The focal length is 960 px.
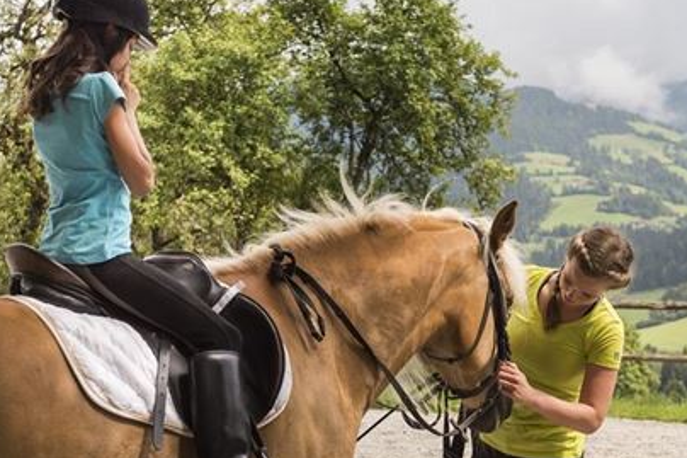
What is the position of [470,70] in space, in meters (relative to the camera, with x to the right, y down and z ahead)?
(4.61, -5.78, 35.33)

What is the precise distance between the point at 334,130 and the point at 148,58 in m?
7.76

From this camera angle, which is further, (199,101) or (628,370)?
(628,370)

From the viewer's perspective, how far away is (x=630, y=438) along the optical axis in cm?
1340

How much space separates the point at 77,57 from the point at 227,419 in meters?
1.25

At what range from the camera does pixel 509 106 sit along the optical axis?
118 feet

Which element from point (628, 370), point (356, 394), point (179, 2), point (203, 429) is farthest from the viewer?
point (628, 370)

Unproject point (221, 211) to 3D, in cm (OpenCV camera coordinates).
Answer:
(-353, -49, 2761)

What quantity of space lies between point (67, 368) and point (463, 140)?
3331cm

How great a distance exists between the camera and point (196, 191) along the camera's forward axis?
27.3m

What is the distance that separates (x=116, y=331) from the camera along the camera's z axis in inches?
118

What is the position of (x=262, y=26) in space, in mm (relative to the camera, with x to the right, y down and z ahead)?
(-2867, -7173, 33836)

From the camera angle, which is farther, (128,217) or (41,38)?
(41,38)

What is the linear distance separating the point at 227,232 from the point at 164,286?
2386cm

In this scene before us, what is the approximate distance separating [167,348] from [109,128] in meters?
0.73

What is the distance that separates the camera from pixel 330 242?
3.95 m

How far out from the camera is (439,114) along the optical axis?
34.1 meters

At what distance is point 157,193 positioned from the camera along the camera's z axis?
2750cm

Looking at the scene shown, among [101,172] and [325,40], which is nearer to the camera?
[101,172]

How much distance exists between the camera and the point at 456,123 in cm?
3481

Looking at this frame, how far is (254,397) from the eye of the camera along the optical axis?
3.28m

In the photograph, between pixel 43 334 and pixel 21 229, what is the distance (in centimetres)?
2846

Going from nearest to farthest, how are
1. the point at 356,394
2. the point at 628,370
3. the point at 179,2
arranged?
1. the point at 356,394
2. the point at 179,2
3. the point at 628,370
